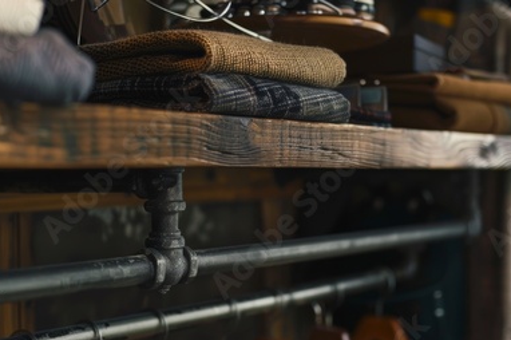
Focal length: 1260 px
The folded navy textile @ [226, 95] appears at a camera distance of 1.44 m.
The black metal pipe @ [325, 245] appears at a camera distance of 1.90 m.
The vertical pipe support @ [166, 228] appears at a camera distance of 1.54 m.
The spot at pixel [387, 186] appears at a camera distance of 2.53 m.
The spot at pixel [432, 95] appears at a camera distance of 2.03 m.
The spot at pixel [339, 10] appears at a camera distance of 1.78 m.
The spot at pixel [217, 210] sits 2.24 m from the camera.
